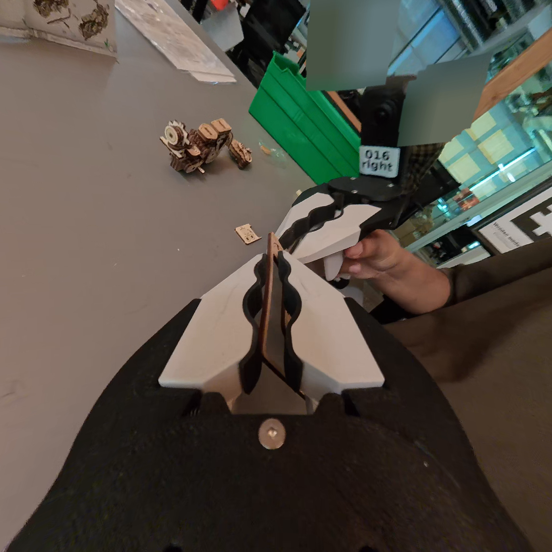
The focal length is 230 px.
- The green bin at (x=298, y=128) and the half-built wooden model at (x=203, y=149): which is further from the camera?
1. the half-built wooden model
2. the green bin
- 2
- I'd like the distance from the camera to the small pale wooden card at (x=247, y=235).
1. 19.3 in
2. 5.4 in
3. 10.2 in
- 3
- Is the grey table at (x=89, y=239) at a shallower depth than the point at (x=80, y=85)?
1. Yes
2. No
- 1
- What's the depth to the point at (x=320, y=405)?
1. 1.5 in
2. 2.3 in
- 2
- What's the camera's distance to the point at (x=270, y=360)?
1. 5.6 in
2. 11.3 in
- 1
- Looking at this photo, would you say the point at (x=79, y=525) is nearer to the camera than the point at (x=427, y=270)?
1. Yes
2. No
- 1
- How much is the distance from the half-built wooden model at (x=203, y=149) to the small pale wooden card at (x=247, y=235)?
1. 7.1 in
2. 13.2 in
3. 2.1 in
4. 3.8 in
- 4
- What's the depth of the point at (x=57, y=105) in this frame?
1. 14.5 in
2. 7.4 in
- 2
